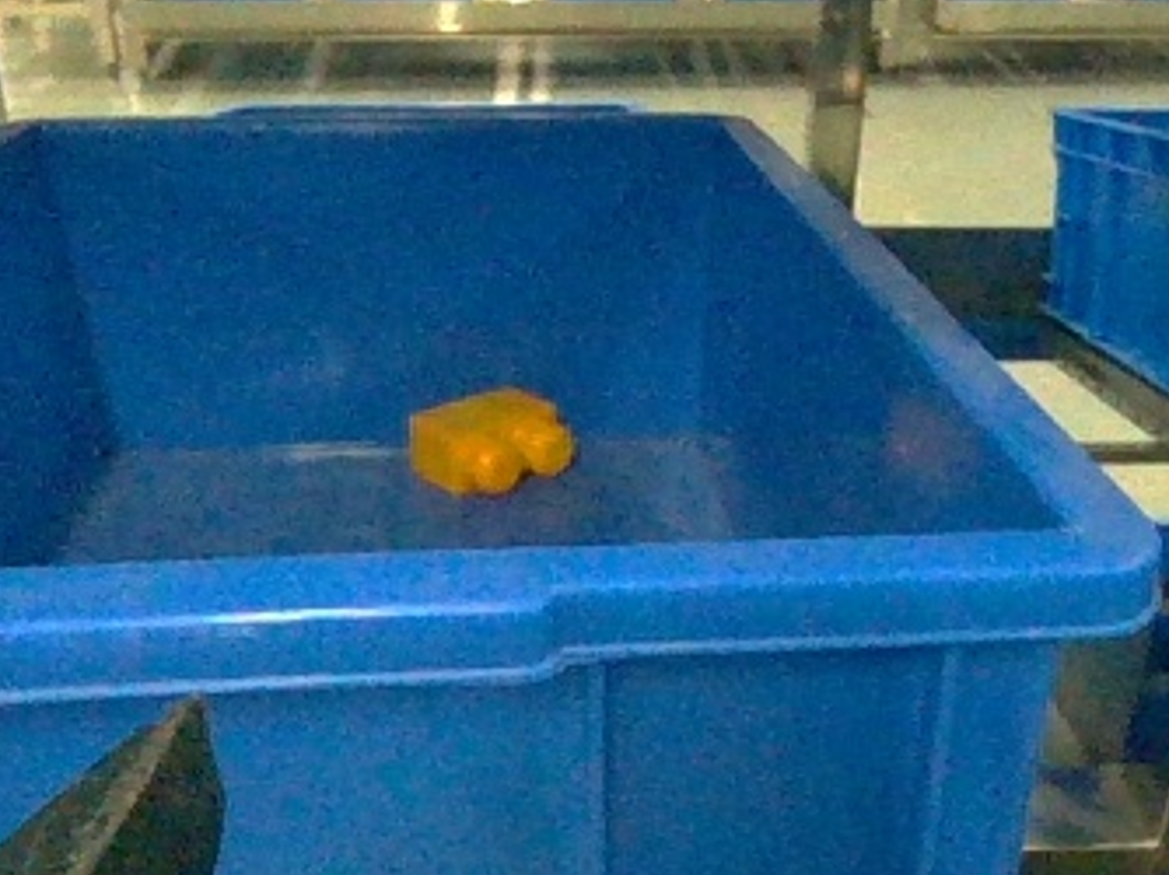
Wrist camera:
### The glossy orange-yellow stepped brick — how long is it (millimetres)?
That's around 78 mm.

